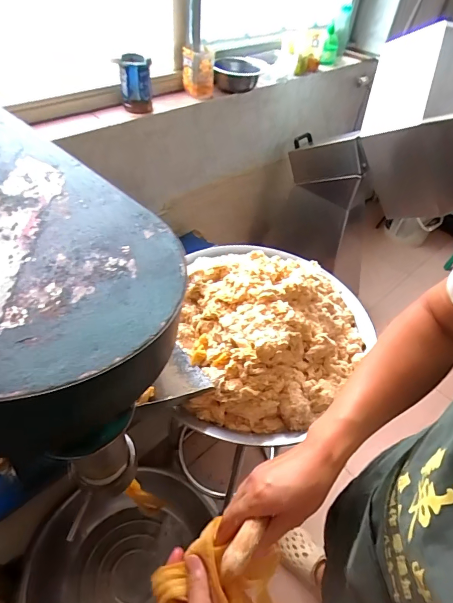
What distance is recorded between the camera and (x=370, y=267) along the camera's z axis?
2151 mm

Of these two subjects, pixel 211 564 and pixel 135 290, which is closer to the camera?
pixel 135 290

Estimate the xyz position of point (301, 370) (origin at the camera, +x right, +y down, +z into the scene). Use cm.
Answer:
(12.5, 11.6, 63.1)

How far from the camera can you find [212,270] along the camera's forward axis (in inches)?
27.16

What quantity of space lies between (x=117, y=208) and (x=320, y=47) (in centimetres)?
139.6

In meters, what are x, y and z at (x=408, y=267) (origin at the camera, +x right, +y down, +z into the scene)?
(1.046, -0.195, 2.181)

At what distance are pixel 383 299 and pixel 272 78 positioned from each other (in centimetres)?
134.4

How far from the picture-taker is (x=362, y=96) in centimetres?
160.2

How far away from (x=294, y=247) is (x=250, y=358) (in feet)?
4.46

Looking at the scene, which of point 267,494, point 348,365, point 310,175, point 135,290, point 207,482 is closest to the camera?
point 135,290

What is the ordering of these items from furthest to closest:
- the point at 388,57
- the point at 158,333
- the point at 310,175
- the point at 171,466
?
1. the point at 310,175
2. the point at 171,466
3. the point at 388,57
4. the point at 158,333

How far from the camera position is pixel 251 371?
575mm

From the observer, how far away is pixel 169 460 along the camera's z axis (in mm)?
1230

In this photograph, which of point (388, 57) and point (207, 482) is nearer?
point (388, 57)

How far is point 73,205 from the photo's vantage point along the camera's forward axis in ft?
1.39

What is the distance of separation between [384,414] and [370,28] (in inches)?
68.27

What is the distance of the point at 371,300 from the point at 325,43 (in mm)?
1280

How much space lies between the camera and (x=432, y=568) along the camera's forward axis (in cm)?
28.7

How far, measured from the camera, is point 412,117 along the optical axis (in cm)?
110.2

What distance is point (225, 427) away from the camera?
1.961 ft

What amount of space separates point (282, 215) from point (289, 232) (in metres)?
0.12

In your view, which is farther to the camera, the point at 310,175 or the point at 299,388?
the point at 310,175

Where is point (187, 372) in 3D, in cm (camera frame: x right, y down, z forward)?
(-6.3, 11.4, 60.9)
